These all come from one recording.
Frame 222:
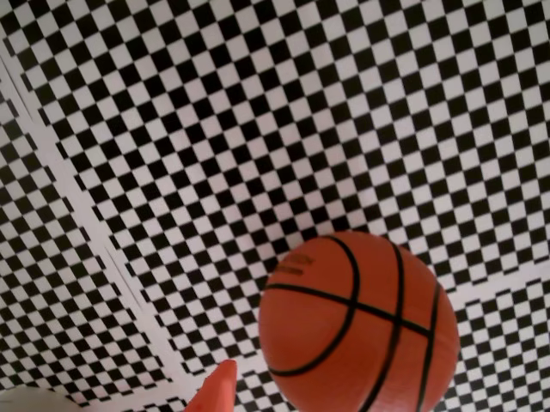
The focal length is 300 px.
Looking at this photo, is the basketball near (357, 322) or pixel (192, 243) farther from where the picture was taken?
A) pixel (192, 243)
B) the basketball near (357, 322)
A
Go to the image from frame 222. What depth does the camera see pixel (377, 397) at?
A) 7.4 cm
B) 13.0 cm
A
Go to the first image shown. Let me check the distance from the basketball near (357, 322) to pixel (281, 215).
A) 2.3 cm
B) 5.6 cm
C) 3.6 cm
B
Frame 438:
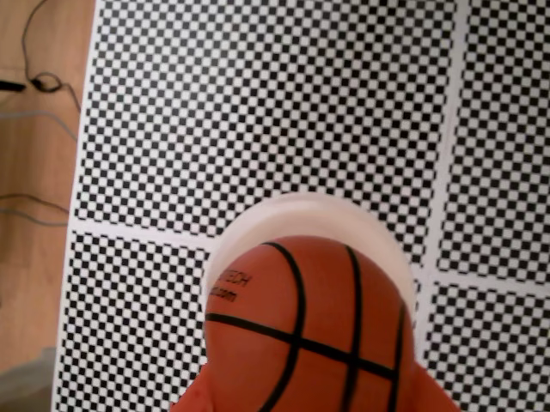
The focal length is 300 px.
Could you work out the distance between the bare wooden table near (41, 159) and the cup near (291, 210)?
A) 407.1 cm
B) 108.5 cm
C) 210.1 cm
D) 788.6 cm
B
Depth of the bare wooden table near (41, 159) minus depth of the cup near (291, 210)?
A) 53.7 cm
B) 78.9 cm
B
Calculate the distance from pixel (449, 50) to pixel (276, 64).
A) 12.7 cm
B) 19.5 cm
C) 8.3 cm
A
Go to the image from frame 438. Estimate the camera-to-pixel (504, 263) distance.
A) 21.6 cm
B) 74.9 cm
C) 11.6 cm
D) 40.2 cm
A
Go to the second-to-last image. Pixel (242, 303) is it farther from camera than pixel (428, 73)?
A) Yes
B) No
A
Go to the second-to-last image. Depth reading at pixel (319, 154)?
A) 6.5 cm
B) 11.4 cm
B
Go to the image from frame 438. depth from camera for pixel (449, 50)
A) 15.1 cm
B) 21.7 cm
B
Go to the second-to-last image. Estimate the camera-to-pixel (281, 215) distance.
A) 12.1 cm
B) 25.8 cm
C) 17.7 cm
A
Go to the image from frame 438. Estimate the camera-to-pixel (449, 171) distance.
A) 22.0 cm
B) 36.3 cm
A
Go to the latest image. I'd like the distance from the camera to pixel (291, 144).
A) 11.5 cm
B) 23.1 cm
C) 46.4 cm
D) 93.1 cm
B
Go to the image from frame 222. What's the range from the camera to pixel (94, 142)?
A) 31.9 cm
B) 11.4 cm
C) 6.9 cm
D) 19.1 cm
B
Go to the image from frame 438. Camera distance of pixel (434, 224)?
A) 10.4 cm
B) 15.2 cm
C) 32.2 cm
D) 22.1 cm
D
